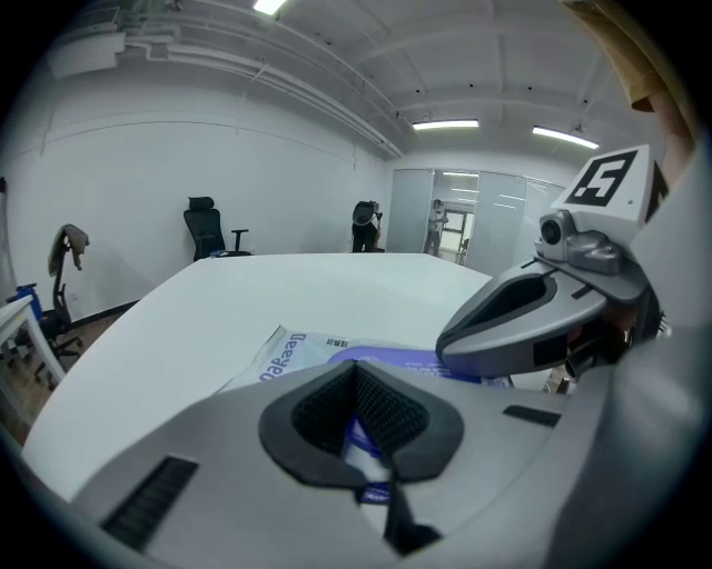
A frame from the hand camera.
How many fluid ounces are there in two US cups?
16 fluid ounces
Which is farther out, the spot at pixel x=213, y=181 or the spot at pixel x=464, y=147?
spot at pixel x=464, y=147
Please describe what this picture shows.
A fisheye view shows a gray gripper over a white and purple package on a white table, with a second gripper bearing a black-and-white marker at the right, in a white-walled room with office chairs and glass partitions.
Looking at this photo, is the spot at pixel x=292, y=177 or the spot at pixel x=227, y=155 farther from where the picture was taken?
spot at pixel x=292, y=177
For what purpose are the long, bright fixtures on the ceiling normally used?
Lighting the room
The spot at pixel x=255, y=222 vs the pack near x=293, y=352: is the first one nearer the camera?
no
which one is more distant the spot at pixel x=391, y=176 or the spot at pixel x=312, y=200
spot at pixel x=391, y=176
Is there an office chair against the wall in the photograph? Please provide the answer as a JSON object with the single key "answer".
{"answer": "yes"}
